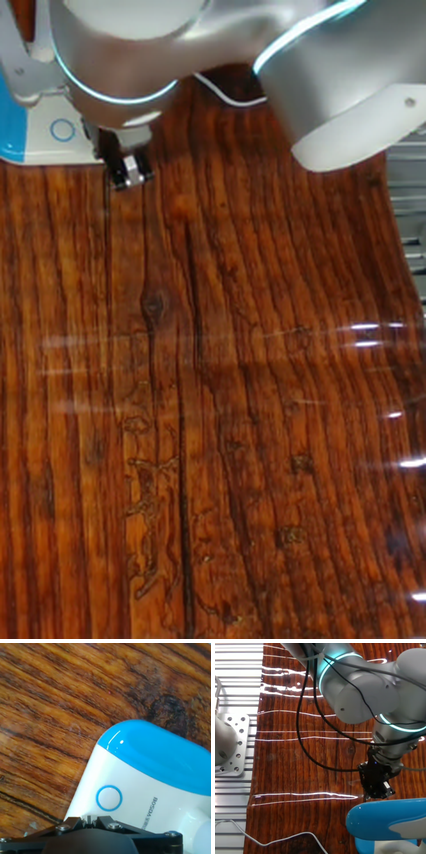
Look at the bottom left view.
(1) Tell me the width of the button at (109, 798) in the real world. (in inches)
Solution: Approximately 1.0 inches.
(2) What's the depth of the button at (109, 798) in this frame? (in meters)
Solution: That's 0.260 meters.
